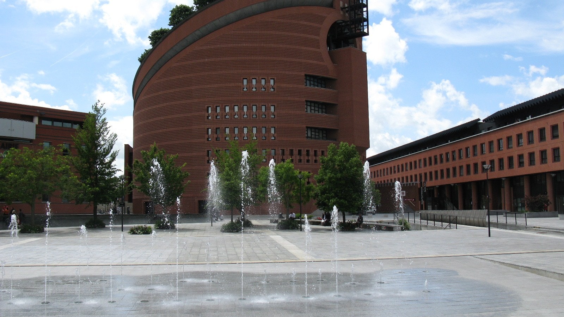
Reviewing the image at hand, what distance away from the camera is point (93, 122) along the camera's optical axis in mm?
36000

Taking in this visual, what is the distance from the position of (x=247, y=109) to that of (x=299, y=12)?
566 inches

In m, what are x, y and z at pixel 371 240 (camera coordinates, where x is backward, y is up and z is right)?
(-22.92, -4.08, 4.44)

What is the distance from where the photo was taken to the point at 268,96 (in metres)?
58.5

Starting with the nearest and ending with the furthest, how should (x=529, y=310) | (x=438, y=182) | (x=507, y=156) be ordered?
(x=529, y=310)
(x=507, y=156)
(x=438, y=182)

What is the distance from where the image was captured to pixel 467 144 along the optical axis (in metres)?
65.5

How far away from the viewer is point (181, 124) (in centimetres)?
6053

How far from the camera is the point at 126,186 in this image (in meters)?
40.4

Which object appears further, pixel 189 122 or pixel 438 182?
pixel 438 182

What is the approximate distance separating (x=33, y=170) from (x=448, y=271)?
27.7 m

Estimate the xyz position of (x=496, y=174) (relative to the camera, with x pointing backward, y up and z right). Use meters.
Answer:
(-58.03, -1.95, 27.00)

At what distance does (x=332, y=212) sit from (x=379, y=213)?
86.2 feet

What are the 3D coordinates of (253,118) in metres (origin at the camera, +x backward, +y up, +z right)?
(-58.41, 5.04, -3.59)

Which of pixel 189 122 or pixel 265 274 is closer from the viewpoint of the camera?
pixel 265 274

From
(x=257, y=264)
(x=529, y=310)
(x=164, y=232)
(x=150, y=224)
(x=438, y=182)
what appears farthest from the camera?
(x=438, y=182)

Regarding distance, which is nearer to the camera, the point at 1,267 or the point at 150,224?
the point at 1,267

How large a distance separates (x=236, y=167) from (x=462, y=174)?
43.3m

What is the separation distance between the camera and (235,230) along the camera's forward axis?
99.8 feet

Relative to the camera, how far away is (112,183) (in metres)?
36.3

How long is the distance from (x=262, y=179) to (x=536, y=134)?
110 feet

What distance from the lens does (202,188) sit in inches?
2331

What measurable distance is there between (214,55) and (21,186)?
1331 inches

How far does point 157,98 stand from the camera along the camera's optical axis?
63.2m
